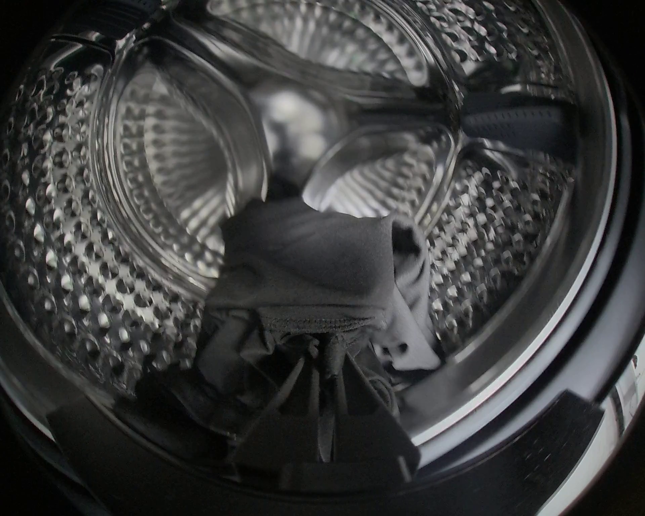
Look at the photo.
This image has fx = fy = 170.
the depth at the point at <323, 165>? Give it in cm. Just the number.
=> 16.8
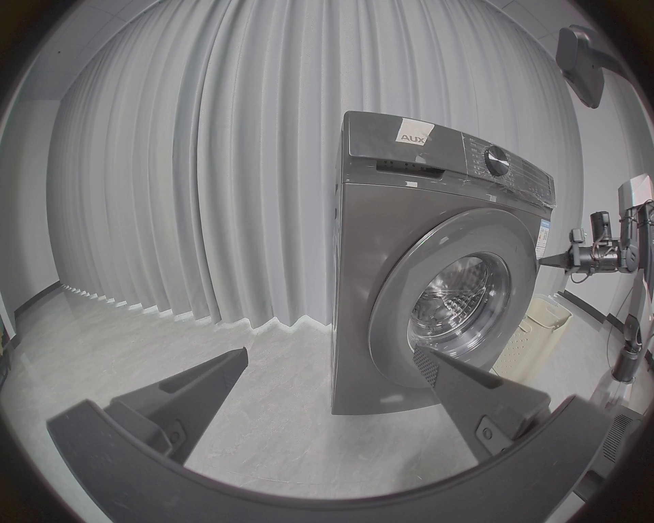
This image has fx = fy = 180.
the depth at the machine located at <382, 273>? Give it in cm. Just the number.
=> 31.6
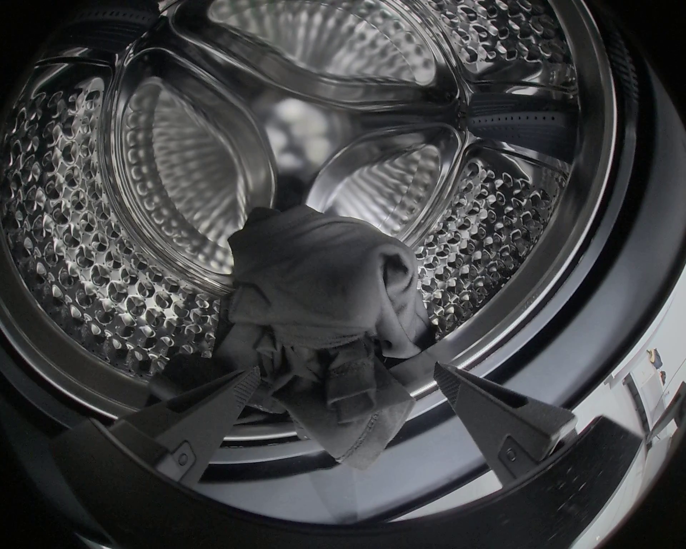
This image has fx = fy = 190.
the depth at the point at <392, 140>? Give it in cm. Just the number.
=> 20.3
